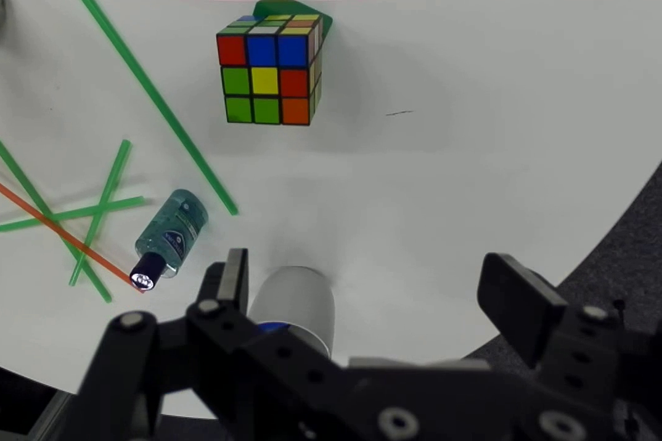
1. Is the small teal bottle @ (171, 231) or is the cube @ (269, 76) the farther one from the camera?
the small teal bottle
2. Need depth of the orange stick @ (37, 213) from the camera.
approximately 491 mm
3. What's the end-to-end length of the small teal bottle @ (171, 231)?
approximately 115 mm
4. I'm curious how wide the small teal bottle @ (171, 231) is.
approximately 48 mm
